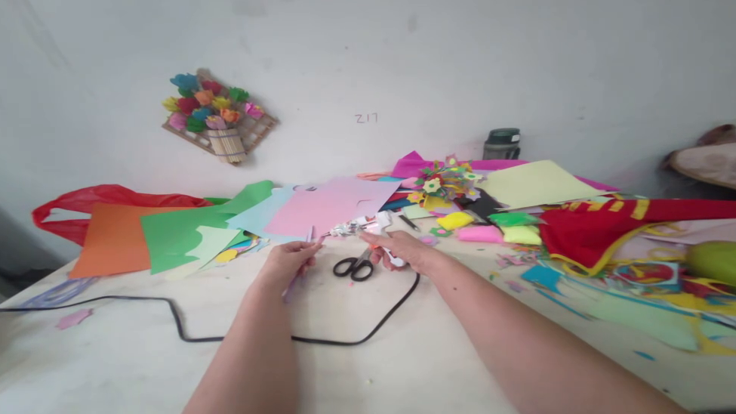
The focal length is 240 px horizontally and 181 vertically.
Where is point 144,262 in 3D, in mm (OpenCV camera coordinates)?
(-459, 150, 419)

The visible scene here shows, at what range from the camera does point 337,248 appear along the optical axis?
0.436m

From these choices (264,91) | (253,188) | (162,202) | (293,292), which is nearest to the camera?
(293,292)

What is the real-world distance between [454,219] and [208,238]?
52.6cm

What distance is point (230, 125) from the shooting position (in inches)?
24.12

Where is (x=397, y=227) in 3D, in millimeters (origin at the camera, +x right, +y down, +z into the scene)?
(58, 57, 510)

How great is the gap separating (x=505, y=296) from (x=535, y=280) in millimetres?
130

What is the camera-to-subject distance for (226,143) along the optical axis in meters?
0.612

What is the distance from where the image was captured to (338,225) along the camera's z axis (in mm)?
378

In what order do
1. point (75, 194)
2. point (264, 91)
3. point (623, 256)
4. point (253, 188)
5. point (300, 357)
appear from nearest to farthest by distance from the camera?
point (300, 357) < point (623, 256) < point (75, 194) < point (264, 91) < point (253, 188)

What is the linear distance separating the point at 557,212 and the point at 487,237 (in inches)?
5.58

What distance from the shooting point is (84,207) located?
419 millimetres

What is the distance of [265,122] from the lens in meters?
0.637

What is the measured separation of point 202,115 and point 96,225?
40.5 centimetres

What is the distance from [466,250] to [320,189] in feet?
1.422

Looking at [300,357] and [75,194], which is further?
[75,194]

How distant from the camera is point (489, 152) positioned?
29.99 inches

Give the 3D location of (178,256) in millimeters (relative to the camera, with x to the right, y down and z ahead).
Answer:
(-385, 134, 426)

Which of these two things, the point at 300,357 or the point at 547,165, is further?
the point at 547,165

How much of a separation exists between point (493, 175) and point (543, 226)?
0.248 metres

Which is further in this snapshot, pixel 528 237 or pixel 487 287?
pixel 528 237

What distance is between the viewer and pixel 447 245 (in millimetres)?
442

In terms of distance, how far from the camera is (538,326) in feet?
0.718
